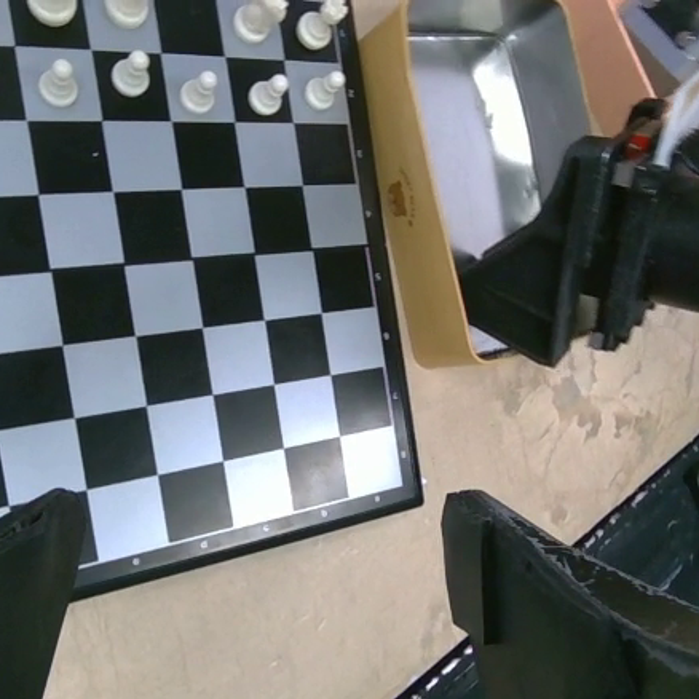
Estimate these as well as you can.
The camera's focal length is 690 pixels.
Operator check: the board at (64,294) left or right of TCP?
Left
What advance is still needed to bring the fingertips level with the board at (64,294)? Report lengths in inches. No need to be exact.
6 in
